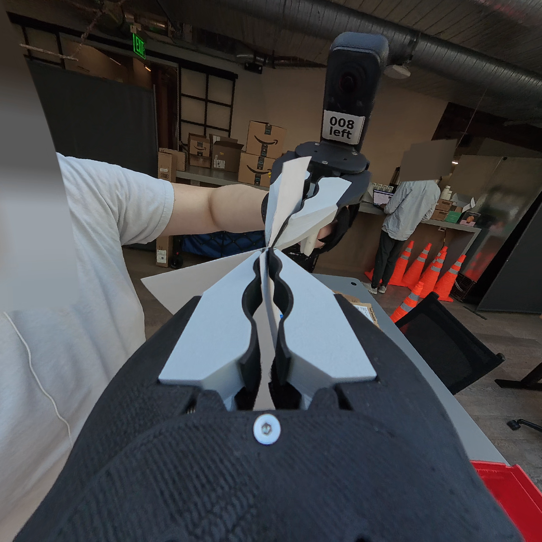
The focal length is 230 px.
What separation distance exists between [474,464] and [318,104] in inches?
204.69

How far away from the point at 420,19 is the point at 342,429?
9.355 ft

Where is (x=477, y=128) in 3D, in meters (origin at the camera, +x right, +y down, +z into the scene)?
(3.594, -2.477, 3.963)

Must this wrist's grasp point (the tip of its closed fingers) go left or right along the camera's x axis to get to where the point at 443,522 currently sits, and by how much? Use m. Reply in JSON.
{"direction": "right", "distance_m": 0.031}

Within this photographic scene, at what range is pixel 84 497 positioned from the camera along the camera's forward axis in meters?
0.04

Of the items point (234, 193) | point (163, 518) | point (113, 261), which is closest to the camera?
point (163, 518)

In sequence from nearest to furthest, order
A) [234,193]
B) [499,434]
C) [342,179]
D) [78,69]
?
[342,179]
[234,193]
[499,434]
[78,69]

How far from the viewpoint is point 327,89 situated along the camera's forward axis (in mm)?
201

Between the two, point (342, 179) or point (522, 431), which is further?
point (522, 431)

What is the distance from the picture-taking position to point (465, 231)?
335.7cm

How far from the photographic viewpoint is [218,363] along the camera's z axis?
0.07 metres

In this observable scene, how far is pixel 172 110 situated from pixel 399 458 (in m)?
5.41

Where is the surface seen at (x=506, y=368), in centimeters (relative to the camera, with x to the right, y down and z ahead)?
(240.0, 99.6, 231.6)

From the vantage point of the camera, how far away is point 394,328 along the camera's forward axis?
107.3cm

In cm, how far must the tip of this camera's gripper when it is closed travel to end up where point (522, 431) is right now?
274.9

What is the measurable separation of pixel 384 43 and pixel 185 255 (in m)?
3.13

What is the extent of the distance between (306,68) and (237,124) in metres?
1.53

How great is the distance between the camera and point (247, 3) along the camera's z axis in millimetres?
2033

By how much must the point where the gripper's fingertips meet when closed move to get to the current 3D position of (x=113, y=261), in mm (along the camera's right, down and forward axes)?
(-252, -2, 211)

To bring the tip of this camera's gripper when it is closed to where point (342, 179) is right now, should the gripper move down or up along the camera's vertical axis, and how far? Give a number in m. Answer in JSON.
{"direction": "up", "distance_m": 0.069}

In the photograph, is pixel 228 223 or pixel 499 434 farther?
pixel 499 434

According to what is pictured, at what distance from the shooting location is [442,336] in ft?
3.35

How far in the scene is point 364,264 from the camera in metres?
3.65

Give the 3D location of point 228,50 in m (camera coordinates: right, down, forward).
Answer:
(-0.668, -3.439, 3.549)

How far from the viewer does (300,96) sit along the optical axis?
4.22 meters

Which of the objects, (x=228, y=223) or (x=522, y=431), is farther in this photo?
(x=522, y=431)

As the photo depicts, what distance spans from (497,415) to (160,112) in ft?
19.56
